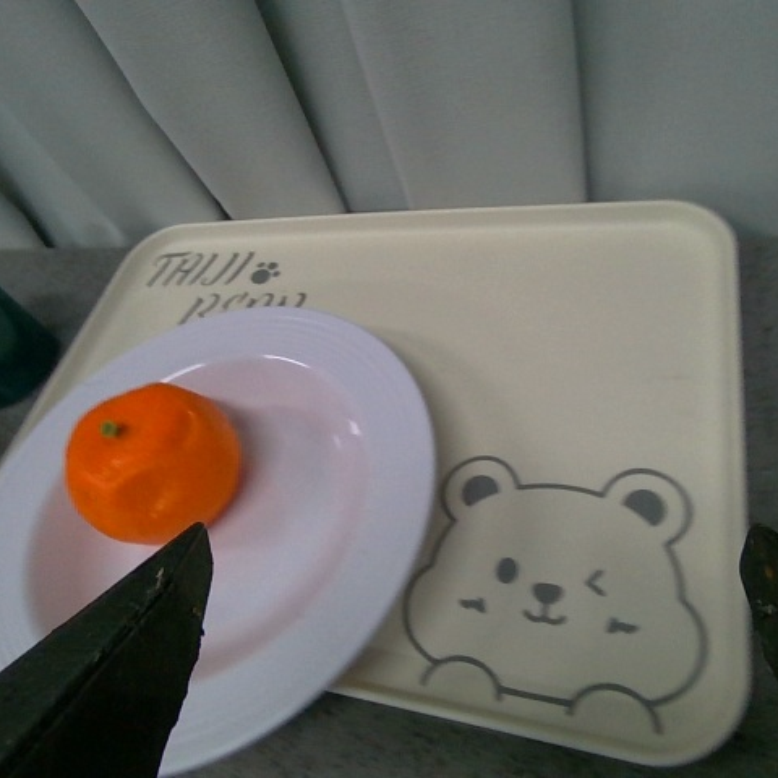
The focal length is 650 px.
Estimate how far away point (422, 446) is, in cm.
27.0
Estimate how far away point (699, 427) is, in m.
0.277
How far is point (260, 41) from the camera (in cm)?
32.0
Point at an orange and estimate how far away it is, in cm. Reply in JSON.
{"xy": [154, 454], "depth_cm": 27.2}
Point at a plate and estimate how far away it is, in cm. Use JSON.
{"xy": [316, 542], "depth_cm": 29.5}
